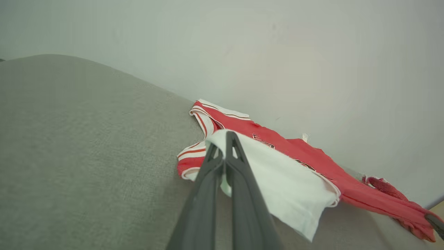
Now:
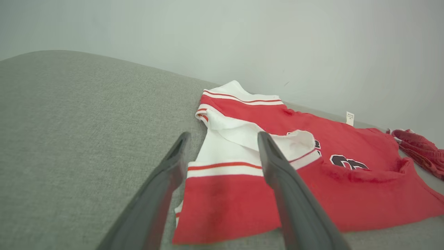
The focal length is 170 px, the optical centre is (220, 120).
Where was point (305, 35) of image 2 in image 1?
[298, 79]
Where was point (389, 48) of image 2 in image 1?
[373, 101]
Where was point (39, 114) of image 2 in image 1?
[50, 116]
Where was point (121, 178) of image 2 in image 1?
[113, 185]
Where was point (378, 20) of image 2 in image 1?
[364, 76]
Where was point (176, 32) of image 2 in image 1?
[184, 59]
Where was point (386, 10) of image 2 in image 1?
[372, 69]
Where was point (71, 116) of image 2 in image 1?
[79, 122]
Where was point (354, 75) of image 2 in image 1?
[339, 120]
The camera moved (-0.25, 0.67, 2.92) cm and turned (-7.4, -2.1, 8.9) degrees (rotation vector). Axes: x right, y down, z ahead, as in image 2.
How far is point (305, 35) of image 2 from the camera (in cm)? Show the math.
Same point in image 1: (298, 79)
Lens distortion: small
Without the rotation = (298, 79) rotated by (7.4, 2.1, -8.9) degrees = (300, 41)
Disparity in y = 41 - 35 = 6 px, too small to triangulate
Estimated depth ≈ 47.8 cm
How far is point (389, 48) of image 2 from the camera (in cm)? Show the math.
Same point in image 1: (373, 101)
Lens distortion: too large to triangulate
Estimated depth ≈ 51.6 cm
